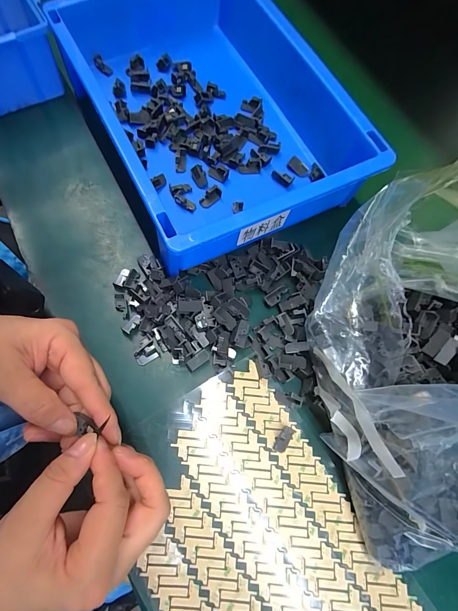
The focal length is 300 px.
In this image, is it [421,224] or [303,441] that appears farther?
[421,224]

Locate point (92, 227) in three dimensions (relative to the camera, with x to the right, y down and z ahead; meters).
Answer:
(-0.144, -0.075, 0.308)

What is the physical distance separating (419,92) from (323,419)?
81.5 cm

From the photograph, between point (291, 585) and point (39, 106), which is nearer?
point (291, 585)

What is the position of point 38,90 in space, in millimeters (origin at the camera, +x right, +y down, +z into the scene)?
(-218, -233, 350)

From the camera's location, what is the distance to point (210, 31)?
1.367ft

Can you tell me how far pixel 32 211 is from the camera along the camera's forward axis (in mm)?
300

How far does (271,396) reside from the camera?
259mm

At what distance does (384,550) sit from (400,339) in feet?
0.517

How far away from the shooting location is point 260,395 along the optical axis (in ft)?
0.844

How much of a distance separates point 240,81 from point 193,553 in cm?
49.8

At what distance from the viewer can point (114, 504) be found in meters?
0.134

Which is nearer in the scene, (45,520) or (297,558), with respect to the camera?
(45,520)

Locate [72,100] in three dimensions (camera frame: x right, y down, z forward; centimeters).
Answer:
(-18.9, -23.3, 37.1)

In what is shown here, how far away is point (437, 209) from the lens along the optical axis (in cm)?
26.2

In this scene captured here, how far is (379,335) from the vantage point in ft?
0.827

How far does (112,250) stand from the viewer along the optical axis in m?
0.298

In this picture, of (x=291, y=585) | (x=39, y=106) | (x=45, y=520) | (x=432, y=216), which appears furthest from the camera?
(x=39, y=106)

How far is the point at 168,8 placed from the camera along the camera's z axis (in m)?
0.378

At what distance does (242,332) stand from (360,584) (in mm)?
214

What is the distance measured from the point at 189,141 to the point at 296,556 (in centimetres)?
39.1

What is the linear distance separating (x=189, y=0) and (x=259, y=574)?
0.573 meters

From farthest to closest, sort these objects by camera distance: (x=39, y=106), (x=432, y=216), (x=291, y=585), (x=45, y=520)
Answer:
1. (x=39, y=106)
2. (x=432, y=216)
3. (x=291, y=585)
4. (x=45, y=520)
